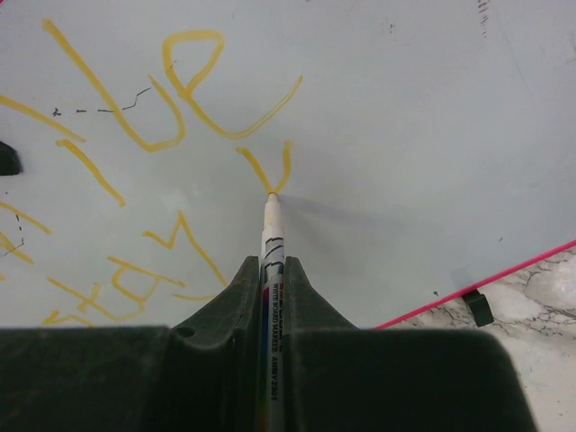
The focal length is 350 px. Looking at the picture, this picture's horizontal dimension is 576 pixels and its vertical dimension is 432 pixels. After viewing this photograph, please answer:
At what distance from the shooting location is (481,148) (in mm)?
182

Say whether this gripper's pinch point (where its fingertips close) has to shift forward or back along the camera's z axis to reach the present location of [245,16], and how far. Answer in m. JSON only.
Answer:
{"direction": "back", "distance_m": 0.021}

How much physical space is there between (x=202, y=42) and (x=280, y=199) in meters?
0.08

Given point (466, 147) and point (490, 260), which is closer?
point (466, 147)

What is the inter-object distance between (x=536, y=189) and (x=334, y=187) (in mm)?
125

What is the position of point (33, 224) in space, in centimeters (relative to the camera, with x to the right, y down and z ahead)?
(-13.1, 0.3, 17.8)

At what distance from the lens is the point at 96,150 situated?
15.6 centimetres

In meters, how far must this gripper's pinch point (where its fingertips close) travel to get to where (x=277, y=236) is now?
0.01

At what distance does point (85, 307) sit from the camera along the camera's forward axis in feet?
0.74

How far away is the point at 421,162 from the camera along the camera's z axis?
182mm

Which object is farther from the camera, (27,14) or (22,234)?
(22,234)

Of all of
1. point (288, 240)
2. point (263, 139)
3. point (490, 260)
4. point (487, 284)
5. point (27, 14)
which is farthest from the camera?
point (487, 284)

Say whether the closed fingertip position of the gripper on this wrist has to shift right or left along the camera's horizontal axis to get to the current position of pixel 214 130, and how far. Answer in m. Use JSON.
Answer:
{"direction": "left", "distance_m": 0.028}

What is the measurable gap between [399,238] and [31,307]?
23.5 cm

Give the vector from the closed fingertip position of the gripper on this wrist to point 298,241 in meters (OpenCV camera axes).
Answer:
(0.011, -0.006, 0.061)

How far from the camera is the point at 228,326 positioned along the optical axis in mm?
77

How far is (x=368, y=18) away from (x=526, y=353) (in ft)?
0.90

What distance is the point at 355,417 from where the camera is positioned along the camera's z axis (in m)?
0.03

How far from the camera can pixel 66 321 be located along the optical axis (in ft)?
0.76

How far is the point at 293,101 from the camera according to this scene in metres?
0.15

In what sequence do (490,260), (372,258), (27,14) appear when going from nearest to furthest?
(27,14) < (372,258) < (490,260)

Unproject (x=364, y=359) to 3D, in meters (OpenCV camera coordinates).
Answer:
(0.007, 0.013, 0.033)

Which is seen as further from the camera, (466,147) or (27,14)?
(466,147)

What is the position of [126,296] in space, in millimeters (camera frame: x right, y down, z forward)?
(-104, 50, 223)

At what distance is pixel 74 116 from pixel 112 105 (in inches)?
0.67

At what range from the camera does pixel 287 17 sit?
5.12 inches

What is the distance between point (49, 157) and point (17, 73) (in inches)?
1.46
